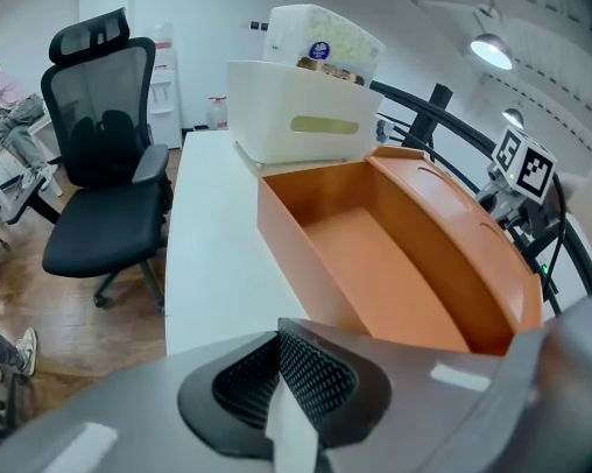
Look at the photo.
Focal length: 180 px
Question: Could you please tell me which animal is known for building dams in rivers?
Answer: Beavers are known for building dams in rivers.

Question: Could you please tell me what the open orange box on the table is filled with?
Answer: The open orange box actually looks empty.

Question: Hey, which is nearer the camera, the spot at x=239, y=183 or the empty tray near x=376, y=265? Format: JSON
Answer: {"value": "empty tray near x=376, y=265"}

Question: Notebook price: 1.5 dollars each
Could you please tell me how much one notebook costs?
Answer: 1.5 dollars

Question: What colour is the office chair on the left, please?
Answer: The office chair is black.

Question: What distance is there between the empty tray near x=376, y=265 and the spot at x=175, y=255 in inches? Format: JSON
Answer: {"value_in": 7.3}

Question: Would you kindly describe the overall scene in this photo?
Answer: The photo shows an indoor workspace with a table holding an open box and some stacked containers. An office chair stands on a wooden-looking floor beside the table, and lamps hang from the ceiling. Part of a gripper is visible in the foreground.

